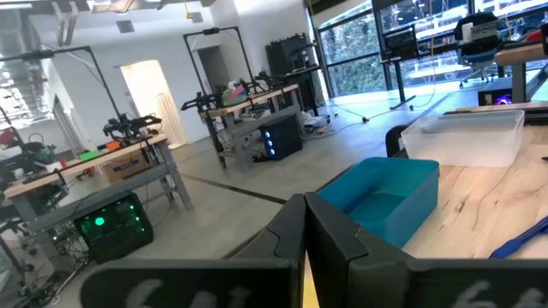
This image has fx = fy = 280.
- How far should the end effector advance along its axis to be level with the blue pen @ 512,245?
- Approximately 15.7 centimetres
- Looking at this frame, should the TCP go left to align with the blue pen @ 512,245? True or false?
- False
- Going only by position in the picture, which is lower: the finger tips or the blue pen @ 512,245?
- The blue pen @ 512,245
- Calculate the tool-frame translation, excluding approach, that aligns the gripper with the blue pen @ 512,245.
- Right 25.0 centimetres, then down 14.0 centimetres
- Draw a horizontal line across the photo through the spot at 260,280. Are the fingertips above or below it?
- Above
